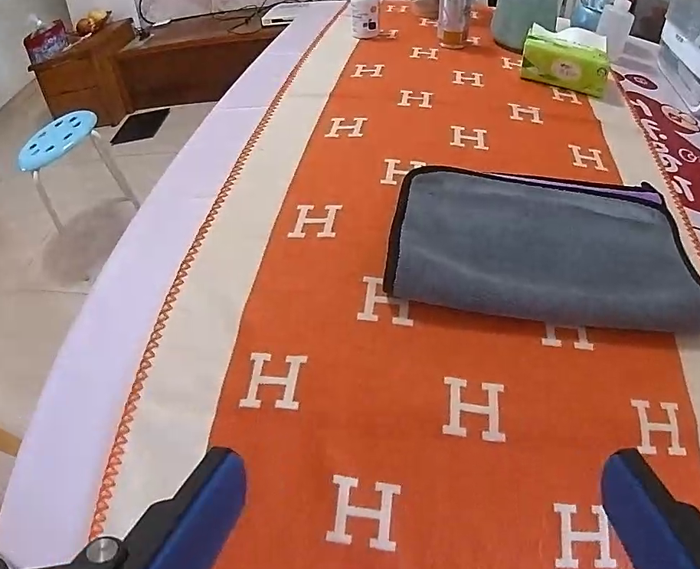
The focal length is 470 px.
measured depth of the towel near x=544, y=259: 392 mm.
the surface at x=599, y=561 range from camera: 238 mm.
the surface at x=597, y=321 camera distance: 351 mm.
the surface at x=387, y=546 z distance from camera: 265 mm.
the surface at x=420, y=24 camera depth: 823 mm.
distance camera to the surface at x=279, y=407: 336 mm.
